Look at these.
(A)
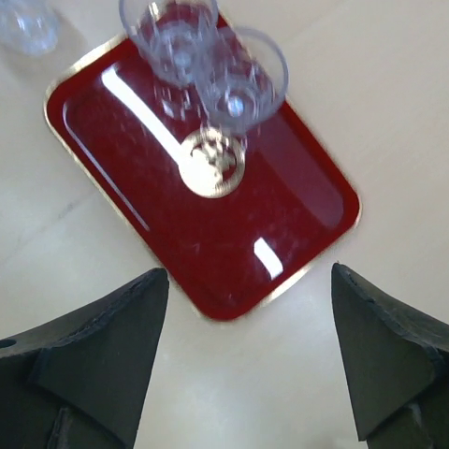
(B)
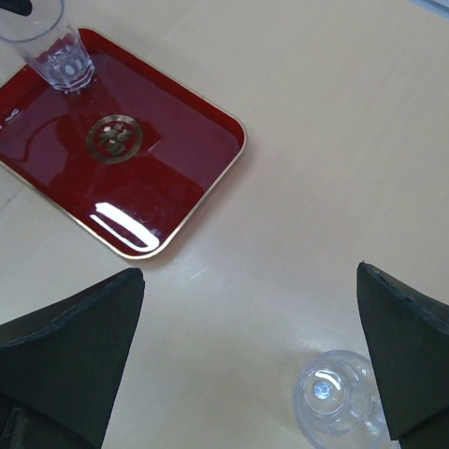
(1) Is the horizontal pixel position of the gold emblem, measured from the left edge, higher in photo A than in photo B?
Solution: yes
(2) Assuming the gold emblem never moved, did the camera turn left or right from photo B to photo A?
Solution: left
